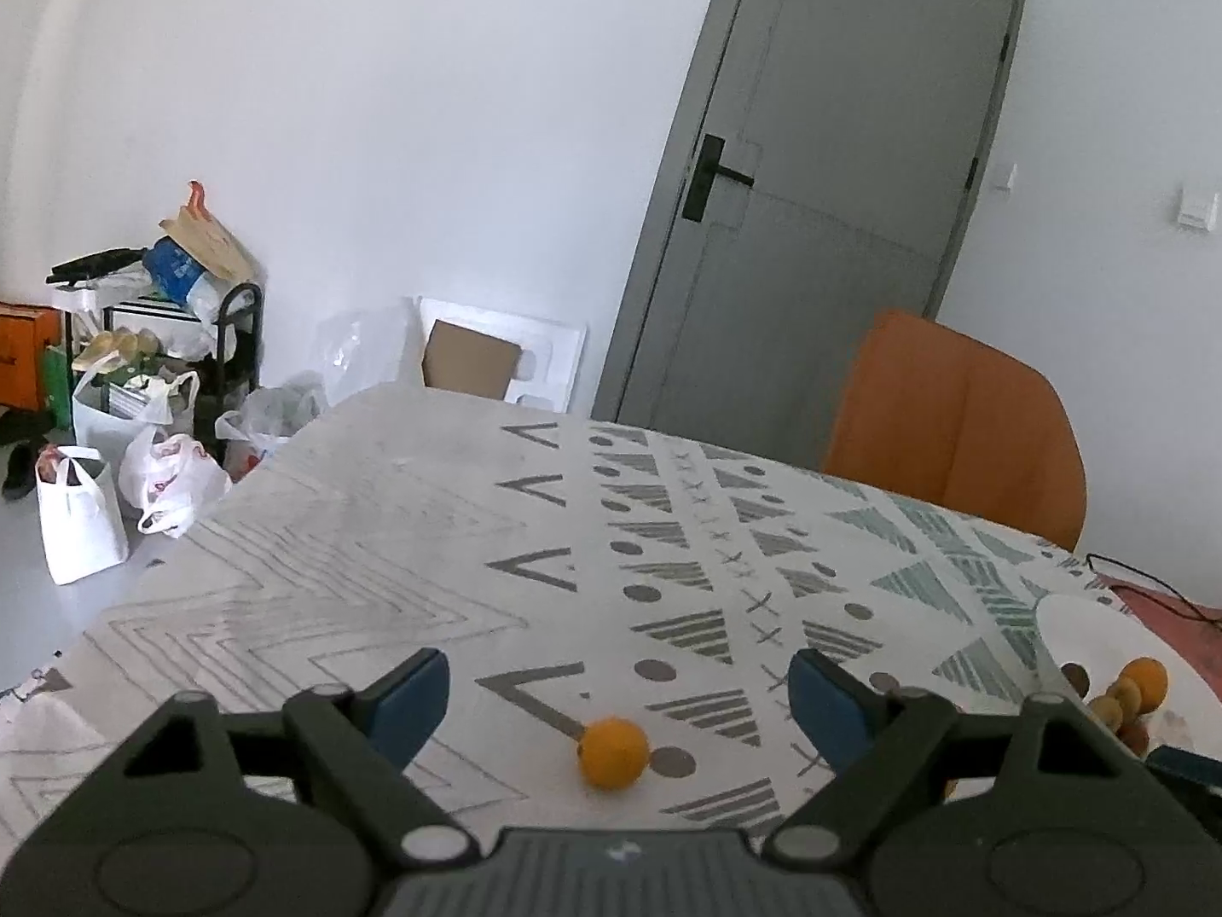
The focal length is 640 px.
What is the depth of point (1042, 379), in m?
0.824
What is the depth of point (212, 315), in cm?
132.7
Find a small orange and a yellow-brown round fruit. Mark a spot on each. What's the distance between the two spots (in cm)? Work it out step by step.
Small orange: pixel (611, 751), depth ≈ 20.4 cm
Yellow-brown round fruit: pixel (1123, 690), depth ≈ 30.2 cm
Offset in the image plane ≈ 32.8 cm
Depth offset = 30.2 - 20.4 = 9.8 cm
Distance = √(offset in the image plane² + depth offset²) = √(32.8² + 9.8²) = 34.2 cm
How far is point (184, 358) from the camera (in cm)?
137.0
